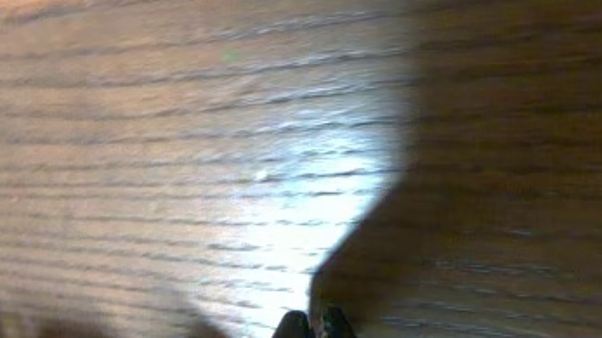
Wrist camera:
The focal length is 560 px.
Q: Which one is more distant from the lens: the surface at <453, 19> or the surface at <61, 314>?
A) the surface at <61, 314> B) the surface at <453, 19>
A: A) the surface at <61, 314>
Q: When you look at this photo, can you tell me which of the two, the surface at <92, 335> or the surface at <328, 177>, is positioned farther away from the camera that took it?
A) the surface at <92, 335> B) the surface at <328, 177>
A: A) the surface at <92, 335>
Q: Depth of the surface at <141, 293> from the viewer?
A) 5 inches B) 8 inches C) 14 inches
A: A) 5 inches
Q: Estimate how far from the lens the surface at <356, 191> is.
A) 1 inch B) 2 inches C) 8 inches D) 4 inches
A: D) 4 inches
Q: Estimate how far the surface at <141, 293> lies from the surface at <356, 191> in the physical scene. No need to be exact.
A: 2 inches
Q: At what distance from the camera does the surface at <129, 196> appear?
A) 46 inches B) 4 inches C) 10 inches D) 21 inches
A: B) 4 inches
Q: In three-dimensional space, how far apart are the surface at <453, 19> and the surface at <61, 314>?
A) 2 inches B) 1 inch C) 4 inches
A: C) 4 inches
